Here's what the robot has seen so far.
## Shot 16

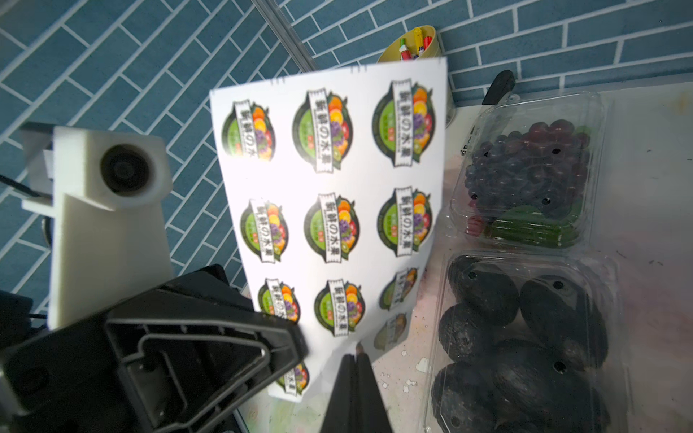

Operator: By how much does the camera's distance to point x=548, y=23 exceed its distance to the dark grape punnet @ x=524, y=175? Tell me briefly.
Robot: That's about 0.081 m.
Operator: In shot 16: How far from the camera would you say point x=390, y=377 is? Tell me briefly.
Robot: Looks like 0.341 m.
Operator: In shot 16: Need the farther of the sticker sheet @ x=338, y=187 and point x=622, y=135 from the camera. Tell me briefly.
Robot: It would be point x=622, y=135.
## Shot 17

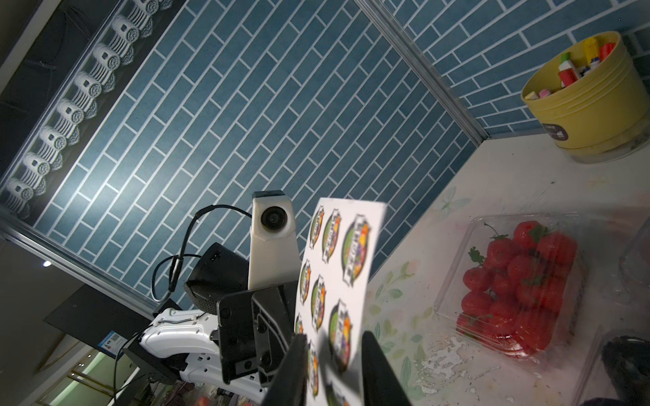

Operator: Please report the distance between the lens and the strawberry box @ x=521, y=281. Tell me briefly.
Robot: Close to 0.312 m.
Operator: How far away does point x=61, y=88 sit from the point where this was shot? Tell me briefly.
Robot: 0.563 m, roughly.
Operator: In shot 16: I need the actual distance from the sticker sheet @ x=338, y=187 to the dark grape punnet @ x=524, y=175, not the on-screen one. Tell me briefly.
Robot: I get 0.299 m.
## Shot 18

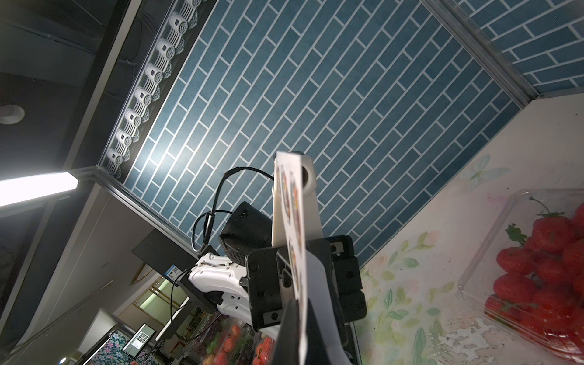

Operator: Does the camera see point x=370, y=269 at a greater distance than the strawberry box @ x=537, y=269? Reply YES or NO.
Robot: YES
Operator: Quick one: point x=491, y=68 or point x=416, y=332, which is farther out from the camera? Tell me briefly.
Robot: Looks like point x=491, y=68.
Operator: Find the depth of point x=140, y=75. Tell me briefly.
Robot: Close to 0.654 m.
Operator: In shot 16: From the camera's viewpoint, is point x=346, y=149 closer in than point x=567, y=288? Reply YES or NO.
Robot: YES
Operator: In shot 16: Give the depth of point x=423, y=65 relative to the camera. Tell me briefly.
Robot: 0.072 m from the camera.
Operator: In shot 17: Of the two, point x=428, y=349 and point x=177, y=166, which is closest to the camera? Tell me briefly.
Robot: Point x=428, y=349.
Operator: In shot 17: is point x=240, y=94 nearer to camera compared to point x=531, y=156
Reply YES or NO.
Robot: NO
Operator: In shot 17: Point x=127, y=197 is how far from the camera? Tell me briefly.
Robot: Around 0.635 m.
